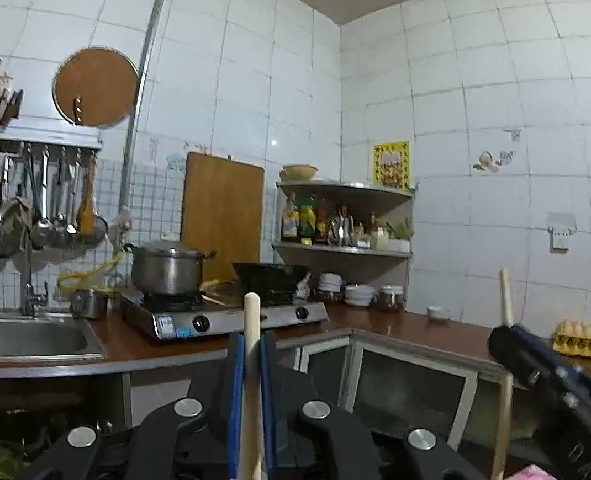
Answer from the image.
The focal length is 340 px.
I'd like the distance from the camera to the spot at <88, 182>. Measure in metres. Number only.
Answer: 1.075
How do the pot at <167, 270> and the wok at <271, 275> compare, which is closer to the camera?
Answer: pot
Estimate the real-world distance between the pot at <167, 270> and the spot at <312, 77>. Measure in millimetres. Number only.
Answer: 1585
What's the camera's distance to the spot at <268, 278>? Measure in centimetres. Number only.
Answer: 126.8
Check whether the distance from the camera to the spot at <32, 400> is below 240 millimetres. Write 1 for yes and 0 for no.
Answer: 0
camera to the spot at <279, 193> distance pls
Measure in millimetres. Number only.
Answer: 1807
